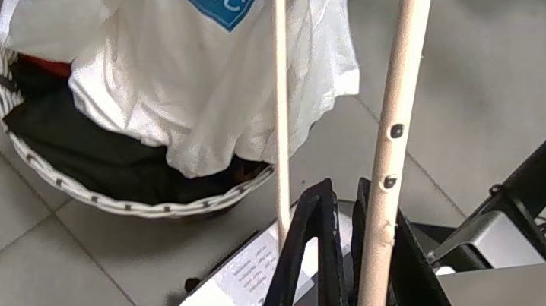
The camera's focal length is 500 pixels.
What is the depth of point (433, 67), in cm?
110.6
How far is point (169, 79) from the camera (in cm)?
49.7
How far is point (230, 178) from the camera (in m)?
0.61
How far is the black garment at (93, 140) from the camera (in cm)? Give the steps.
Real span ~ 24.3 cm
Edges: (15, 107), (218, 194)
Span in pixels = sqrt((218 - 15)**2 + (194 - 107)**2) = 221 px
Depth = focal length * real span / span in pixels = 500 * 24.3 / 221 = 55.0 cm
